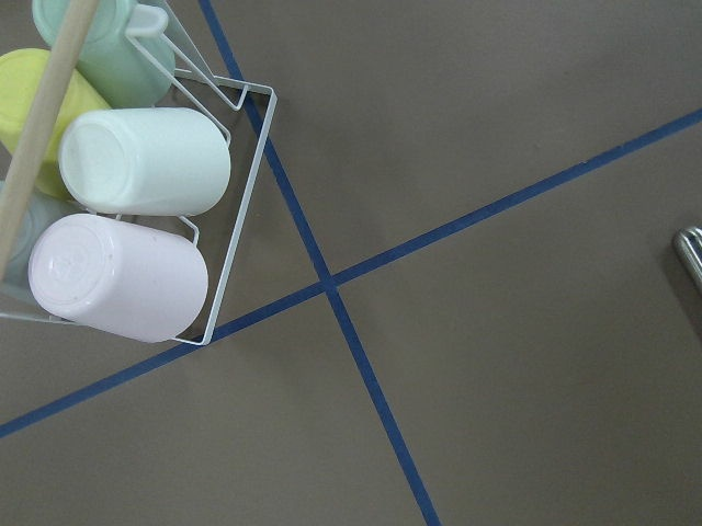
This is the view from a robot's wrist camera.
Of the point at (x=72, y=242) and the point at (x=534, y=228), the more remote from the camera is the point at (x=534, y=228).
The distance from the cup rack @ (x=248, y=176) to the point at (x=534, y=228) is 24.3 cm.
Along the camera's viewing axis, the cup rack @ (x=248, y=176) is 44.0 cm out.
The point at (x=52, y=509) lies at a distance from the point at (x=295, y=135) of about 36.8 cm.
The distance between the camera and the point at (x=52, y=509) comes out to 41.1 cm.
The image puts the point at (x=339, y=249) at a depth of 42.5 cm.
